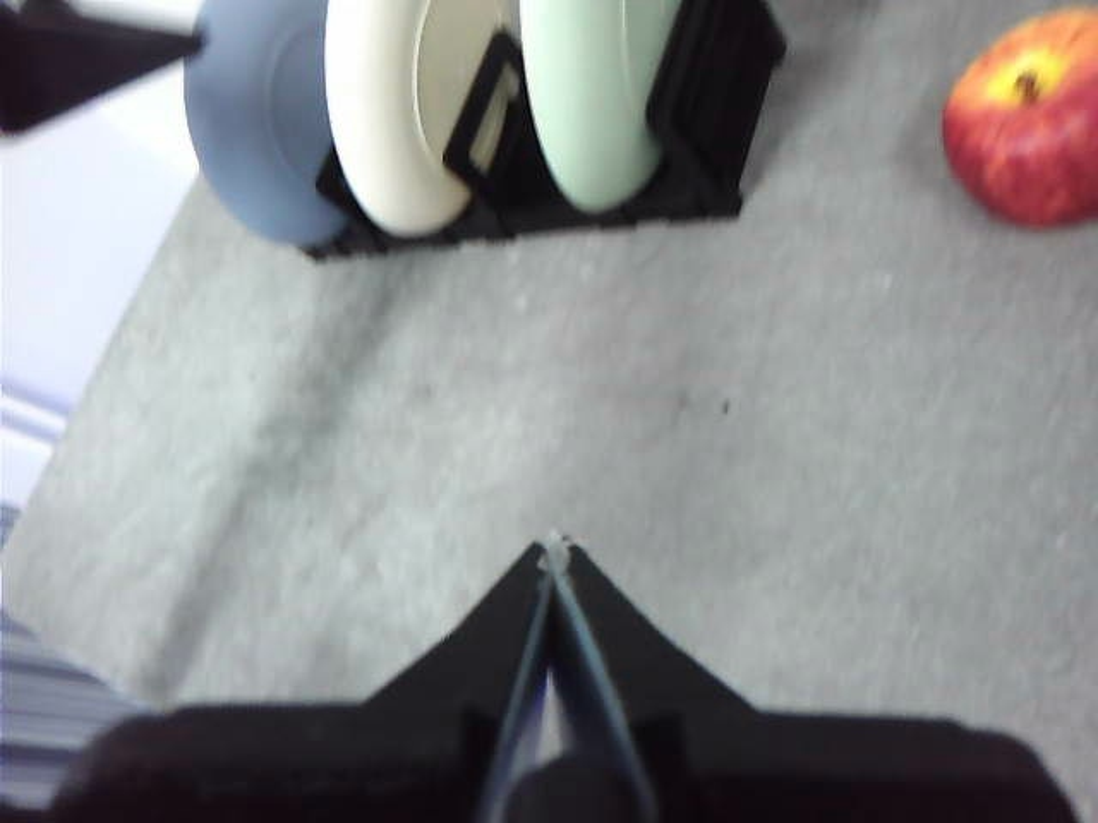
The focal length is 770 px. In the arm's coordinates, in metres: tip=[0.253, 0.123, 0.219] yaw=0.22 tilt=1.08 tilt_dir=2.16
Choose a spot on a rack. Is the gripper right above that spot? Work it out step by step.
Rack: at (515, 155)
Where the gripper would land: (879, 758)
Gap right in the image ≈ -0.147 m
Gap up in the image ≈ 0.386 m
Image right, in the arm's axes = (cos(yaw), sin(yaw)) = (cos(0.22), sin(0.22)) = (0.976, 0.218)
Image up, in the arm's axes = (-sin(yaw), cos(yaw)) = (-0.218, 0.976)
Move = gap right × image right + gap up × image up = -0.147 × (0.976, 0.218) + 0.386 × (-0.218, 0.976) = (-0.228, 0.345) m
Goal = tip + move = (0.253, 0.123) + (-0.228, 0.345) = (0.025, 0.468) m
Length of the move = √((-0.228)² + 0.345²) = 0.414 m
Lined up (within 0.02 m)? 0.414 ≥ 0.02, so no
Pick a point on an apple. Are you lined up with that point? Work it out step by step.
Apple: at (1030, 110)
Where the gripper would land: (879, 758)
Gap right in the image ≈ 0.114 m
Gap up in the image ≈ 0.191 m
Image right, in the arm's axes = (cos(yaw), sin(yaw)) = (cos(0.22), sin(0.22)) = (0.976, 0.218)
Image up, in the arm's axes = (-sin(yaw), cos(yaw)) = (-0.218, 0.976)
Move = gap right × image right + gap up × image up = 0.114 × (0.976, 0.218) + 0.191 × (-0.218, 0.976) = (0.070, 0.211) m
Goal = tip + move = (0.253, 0.123) + (0.070, 0.211) = (0.323, 0.334) m
Length of the move = √(0.070² + 0.211²) = 0.222 m
Lined up (within 0.02 m)? 0.222 ≥ 0.02, so no
